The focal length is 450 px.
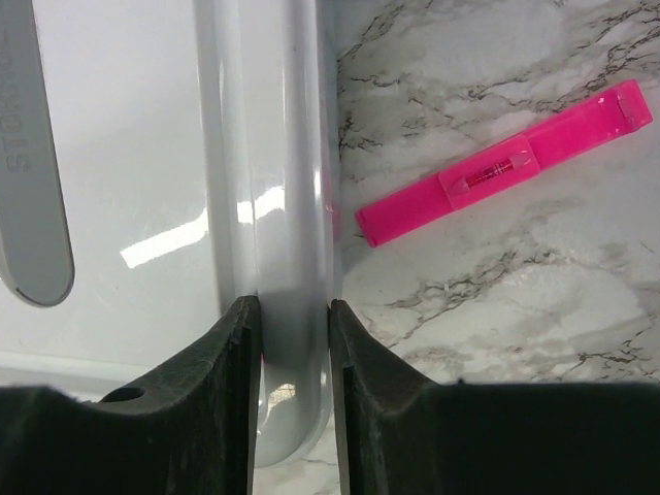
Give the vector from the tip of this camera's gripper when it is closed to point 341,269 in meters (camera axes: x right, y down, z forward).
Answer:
(0.019, -0.005, 0.145)

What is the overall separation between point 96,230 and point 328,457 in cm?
24.9

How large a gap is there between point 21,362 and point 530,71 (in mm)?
285

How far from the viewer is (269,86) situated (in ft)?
0.415

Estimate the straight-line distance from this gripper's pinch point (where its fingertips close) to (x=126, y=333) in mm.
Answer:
65

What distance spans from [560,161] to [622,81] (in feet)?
0.150

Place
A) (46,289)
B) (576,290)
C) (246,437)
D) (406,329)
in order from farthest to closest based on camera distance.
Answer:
(406,329), (576,290), (46,289), (246,437)

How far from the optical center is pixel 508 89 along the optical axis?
25.1 centimetres

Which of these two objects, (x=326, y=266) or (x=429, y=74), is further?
(x=429, y=74)

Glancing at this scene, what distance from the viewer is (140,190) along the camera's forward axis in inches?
5.69

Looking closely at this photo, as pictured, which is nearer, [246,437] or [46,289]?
[246,437]

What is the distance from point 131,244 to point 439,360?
8.33 inches

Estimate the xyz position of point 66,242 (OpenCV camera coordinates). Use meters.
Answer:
(-0.095, -0.002, 0.157)

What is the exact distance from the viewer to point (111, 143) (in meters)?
0.143

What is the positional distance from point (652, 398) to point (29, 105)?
7.09 inches

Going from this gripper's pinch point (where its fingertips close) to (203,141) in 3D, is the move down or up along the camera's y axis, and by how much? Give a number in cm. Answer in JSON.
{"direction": "up", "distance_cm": 5.2}

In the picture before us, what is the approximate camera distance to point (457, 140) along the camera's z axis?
26.2cm

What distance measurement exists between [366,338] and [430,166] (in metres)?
0.186

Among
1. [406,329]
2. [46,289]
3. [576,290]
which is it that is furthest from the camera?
[406,329]

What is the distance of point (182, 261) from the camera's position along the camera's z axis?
14.7cm

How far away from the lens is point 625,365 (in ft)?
0.872

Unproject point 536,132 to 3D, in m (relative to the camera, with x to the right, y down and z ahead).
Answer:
(0.111, -0.062, 0.244)

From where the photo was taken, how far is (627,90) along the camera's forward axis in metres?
0.225

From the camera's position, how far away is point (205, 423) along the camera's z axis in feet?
0.222

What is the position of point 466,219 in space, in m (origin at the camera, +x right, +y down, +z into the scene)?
(0.081, -0.017, 0.270)

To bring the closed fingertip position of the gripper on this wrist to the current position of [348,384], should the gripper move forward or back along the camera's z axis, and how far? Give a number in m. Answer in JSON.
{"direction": "back", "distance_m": 0.071}
